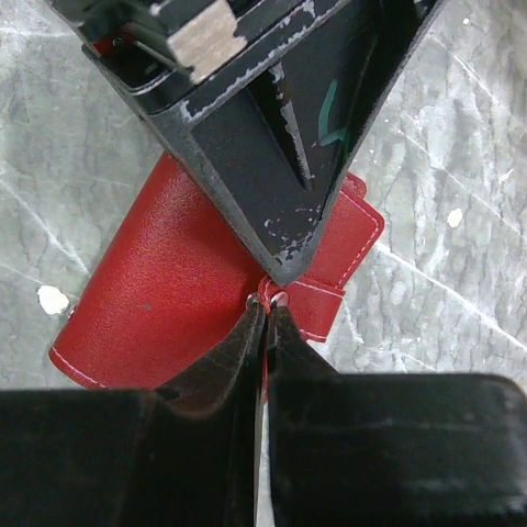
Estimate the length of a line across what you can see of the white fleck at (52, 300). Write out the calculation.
Real span ≈ 1.1 cm
Endpoints: (39, 287), (63, 311)
Apparent span = √((63 - 39)² + (311 - 287)²) = 34 px
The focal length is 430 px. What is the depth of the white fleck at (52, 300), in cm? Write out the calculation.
Distance from the camera = focal length · real span / apparent span = 430 · 1.1 / 34 = 13.9 cm
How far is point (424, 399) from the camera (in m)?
0.033
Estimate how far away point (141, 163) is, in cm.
14.6
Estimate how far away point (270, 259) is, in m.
0.129
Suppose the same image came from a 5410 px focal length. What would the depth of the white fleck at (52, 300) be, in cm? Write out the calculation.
Distance from the camera = focal length · real span / apparent span = 5410 · 1.1 / 34 = 175.0 cm
